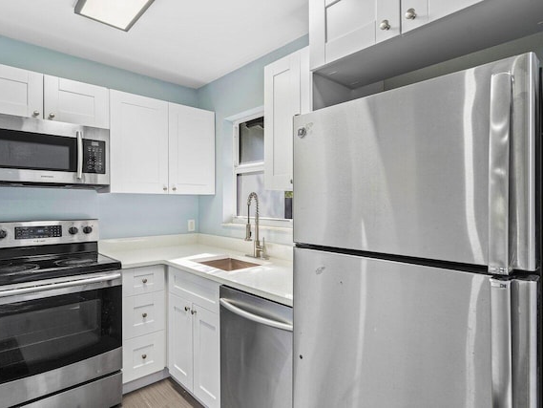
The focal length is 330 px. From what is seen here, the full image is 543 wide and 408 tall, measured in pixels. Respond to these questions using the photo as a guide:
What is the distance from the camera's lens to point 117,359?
2070 millimetres

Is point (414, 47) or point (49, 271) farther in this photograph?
point (49, 271)

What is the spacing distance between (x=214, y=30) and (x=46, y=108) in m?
1.20

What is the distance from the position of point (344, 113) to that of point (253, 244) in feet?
5.38

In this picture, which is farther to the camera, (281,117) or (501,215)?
(281,117)

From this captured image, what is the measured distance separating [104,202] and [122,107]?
771mm

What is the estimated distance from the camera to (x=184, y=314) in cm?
215

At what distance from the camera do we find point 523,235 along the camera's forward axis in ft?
2.33

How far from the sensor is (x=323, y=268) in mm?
1109

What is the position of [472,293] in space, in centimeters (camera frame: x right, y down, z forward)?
(48, 21, 77)

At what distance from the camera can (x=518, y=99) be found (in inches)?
28.1

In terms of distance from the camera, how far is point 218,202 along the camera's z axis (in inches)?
117

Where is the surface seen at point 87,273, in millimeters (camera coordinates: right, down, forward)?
(-1104, 418, 1947)

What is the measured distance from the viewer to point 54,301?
183cm

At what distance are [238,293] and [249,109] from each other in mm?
1550

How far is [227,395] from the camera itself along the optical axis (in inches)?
68.1

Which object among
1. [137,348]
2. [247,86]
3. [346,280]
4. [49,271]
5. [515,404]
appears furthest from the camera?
[247,86]

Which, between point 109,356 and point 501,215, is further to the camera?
point 109,356

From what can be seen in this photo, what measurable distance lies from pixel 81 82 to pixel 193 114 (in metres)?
0.85

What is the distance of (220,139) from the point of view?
2.93 meters

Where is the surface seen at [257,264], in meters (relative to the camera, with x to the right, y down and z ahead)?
(-0.10, 0.42, 2.27)

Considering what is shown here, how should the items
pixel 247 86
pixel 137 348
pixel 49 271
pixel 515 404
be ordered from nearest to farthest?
1. pixel 515 404
2. pixel 49 271
3. pixel 137 348
4. pixel 247 86

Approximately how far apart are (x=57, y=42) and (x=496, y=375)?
294 centimetres
